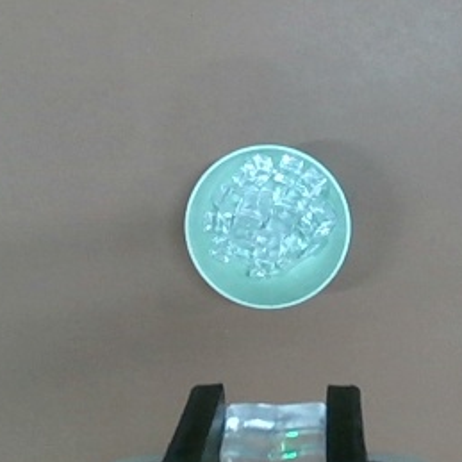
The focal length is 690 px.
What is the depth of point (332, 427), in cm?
13.7
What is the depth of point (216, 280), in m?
0.573
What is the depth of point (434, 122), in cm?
60.0
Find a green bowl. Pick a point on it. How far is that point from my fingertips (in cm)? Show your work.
Where the fingertips would meet: at (274, 423), depth ≈ 16.4 cm
Green bowl: at (286, 289), depth ≈ 58.4 cm
Forward = object depth - fingertip depth = 58.4 - 16.4 = 42.0 cm
Right of the fingertips ≈ -1.7 cm
Down from the fingertips ≈ 3.9 cm
Distance = √(forward² + right² + down²) = √(42.0² + (-1.7)² + 3.9²) = 42.2 cm
